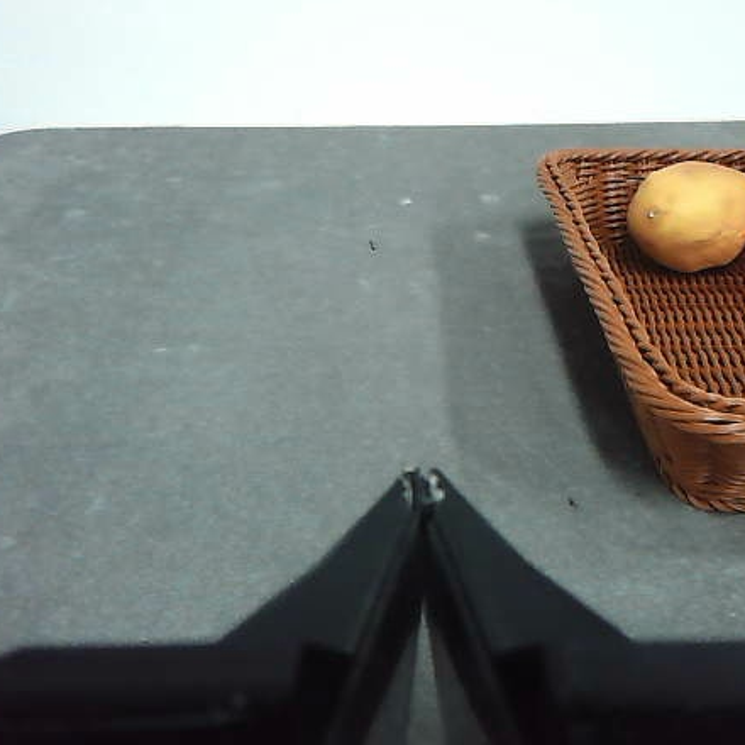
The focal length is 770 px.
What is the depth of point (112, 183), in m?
0.590
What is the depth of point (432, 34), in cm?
69.9
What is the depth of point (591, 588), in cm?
26.7
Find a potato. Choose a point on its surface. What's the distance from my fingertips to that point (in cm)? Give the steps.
Where the fingertips would meet: at (421, 495), depth: about 13.3 cm
Potato: at (693, 210), depth: about 41.2 cm
Ahead = object depth - fingertip depth = 41.2 - 13.3 = 27.9 cm
Right of the fingertips: about 14.5 cm
Down from the fingertips: about -9.6 cm
Straight-line distance = sqrt(ahead^2 + right^2 + down^2) = sqrt(27.9^2 + 14.5^2 + (-9.6)^2) = 32.9 cm
